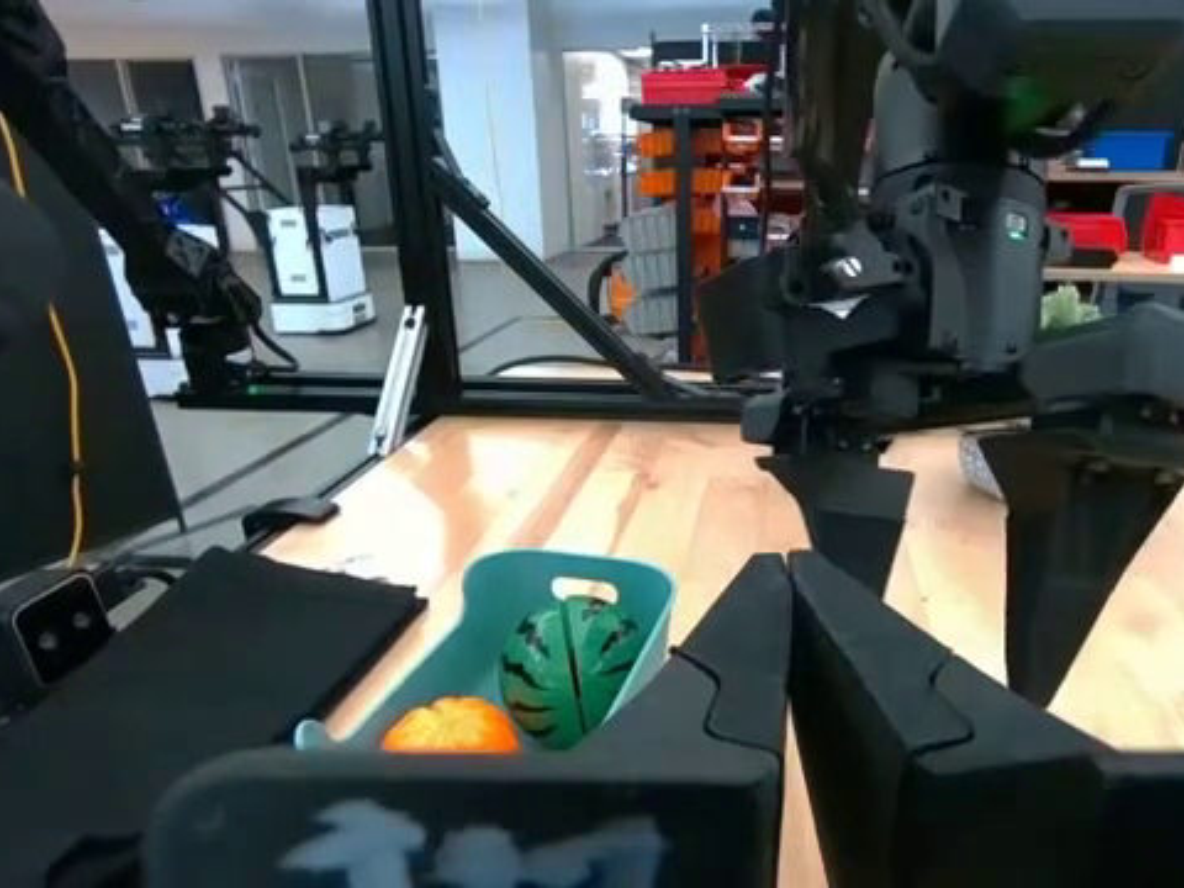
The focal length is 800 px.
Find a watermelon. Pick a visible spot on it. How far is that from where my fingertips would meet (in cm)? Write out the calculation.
Where the fingertips would meet: at (781, 582), depth ≈ 10.9 cm
Watermelon: at (571, 652), depth ≈ 31.8 cm
Forward = object depth − fingertip depth = 31.8 − 10.9 = 20.9 cm
Right of the fingertips ≈ -6.4 cm
Down from the fingertips ≈ 6.4 cm
Distance = √(forward² + right² + down²) = √(20.9² + (-6.4)² + 6.4²) = 22.8 cm
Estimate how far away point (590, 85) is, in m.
4.62
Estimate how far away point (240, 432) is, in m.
3.10
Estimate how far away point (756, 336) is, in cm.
22.8
